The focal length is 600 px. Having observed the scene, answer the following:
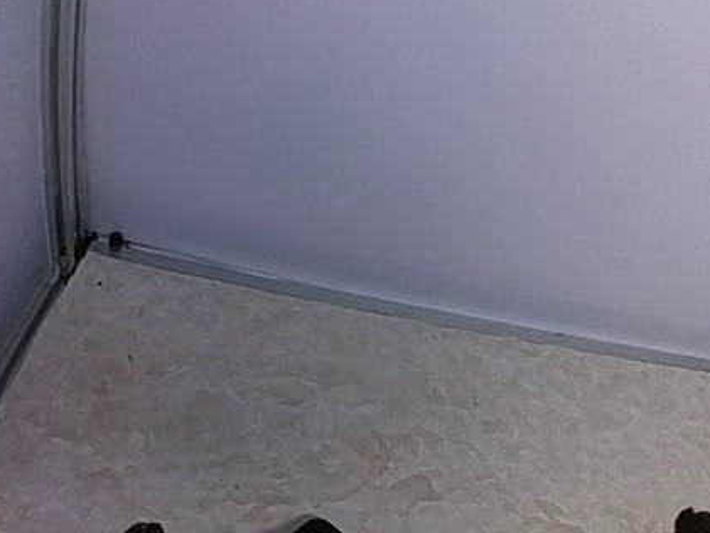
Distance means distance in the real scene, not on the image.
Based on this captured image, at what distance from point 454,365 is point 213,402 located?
22.5 centimetres

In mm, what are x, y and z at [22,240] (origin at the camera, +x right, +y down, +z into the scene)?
(-311, -24, 498)

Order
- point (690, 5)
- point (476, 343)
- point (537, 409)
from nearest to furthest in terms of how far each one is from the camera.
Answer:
point (690, 5), point (537, 409), point (476, 343)

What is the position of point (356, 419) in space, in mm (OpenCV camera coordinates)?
(0, 124, 475)

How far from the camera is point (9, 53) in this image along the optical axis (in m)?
0.387

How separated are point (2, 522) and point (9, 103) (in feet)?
1.019

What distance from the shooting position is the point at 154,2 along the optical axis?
17.30 inches

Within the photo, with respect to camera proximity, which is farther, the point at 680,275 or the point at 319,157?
the point at 680,275

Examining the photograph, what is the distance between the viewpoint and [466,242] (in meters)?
0.574

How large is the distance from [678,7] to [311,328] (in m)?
0.431

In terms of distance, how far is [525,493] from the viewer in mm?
445

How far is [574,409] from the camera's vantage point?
0.532 meters

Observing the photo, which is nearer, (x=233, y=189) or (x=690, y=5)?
(x=690, y=5)

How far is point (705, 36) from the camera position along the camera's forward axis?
16.65 inches

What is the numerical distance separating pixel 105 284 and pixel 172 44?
0.225 metres

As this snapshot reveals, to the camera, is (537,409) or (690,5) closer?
(690,5)

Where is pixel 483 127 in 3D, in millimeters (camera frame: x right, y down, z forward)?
(110, -121, 498)

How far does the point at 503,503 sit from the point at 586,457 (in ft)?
0.342

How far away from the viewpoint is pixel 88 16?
0.445 meters

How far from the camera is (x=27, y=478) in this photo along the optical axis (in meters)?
0.361

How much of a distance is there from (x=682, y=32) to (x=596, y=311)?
0.319 metres

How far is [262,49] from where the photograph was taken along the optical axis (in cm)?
46.4

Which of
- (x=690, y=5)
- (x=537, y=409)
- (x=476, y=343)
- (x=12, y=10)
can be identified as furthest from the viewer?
(x=476, y=343)
